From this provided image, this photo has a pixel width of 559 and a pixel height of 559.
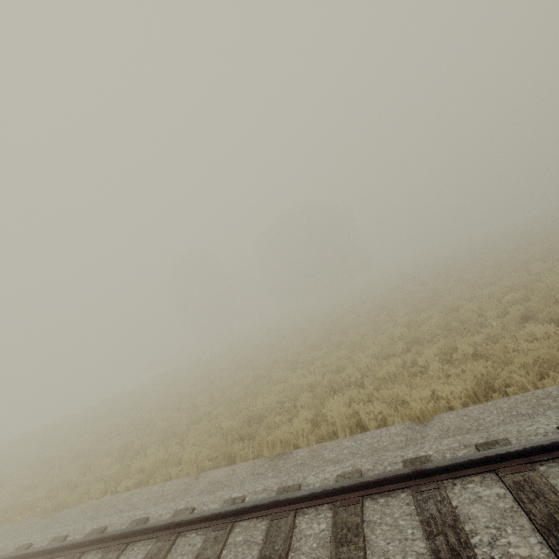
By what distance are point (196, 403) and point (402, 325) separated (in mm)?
10242

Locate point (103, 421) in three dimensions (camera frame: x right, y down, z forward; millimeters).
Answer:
(-10862, 8760, 17250)

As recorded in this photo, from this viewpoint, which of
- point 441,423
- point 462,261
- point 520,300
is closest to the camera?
point 441,423

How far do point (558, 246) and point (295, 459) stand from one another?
70.9 ft

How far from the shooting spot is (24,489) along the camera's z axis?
10.8 m

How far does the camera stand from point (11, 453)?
1925 cm

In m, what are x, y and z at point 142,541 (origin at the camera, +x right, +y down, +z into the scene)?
(-2.41, 4.63, 4.93)

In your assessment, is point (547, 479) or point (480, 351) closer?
point (547, 479)

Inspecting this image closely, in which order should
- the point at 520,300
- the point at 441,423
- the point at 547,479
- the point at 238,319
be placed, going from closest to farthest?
the point at 547,479, the point at 441,423, the point at 520,300, the point at 238,319

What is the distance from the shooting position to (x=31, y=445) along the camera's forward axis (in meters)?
19.4

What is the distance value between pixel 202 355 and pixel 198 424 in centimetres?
2483

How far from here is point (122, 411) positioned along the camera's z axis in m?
19.3

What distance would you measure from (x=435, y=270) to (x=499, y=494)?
28.6m

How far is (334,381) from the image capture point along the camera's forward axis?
9.49 metres

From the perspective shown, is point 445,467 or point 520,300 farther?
point 520,300

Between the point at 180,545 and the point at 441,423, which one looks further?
the point at 441,423

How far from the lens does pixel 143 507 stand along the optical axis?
6258mm

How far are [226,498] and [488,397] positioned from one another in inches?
236

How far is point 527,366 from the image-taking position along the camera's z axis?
6078 millimetres
